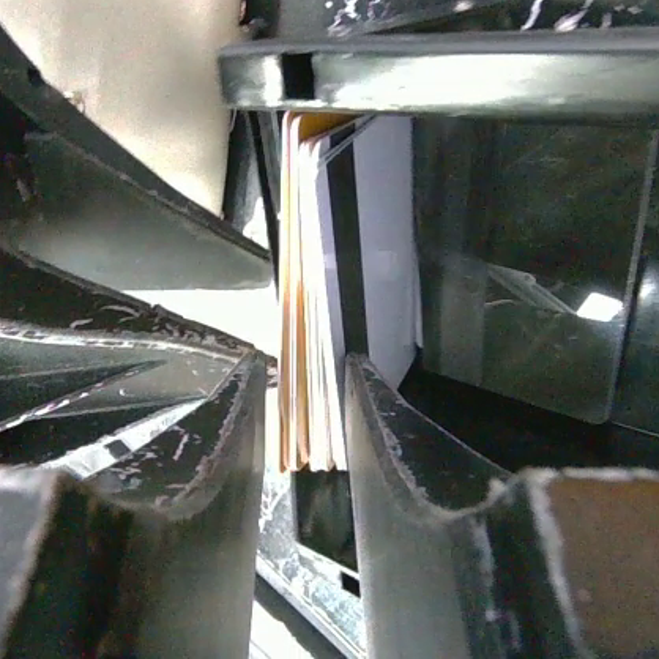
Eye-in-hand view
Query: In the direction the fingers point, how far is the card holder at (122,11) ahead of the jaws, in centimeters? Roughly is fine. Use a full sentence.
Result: Only counting the approach direction, the card holder at (122,11) is forward of the fingertip plane by 9 cm.
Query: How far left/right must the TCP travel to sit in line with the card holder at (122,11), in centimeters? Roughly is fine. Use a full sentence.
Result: The left-right offset of the card holder at (122,11) with respect to the end effector is 5 cm left.
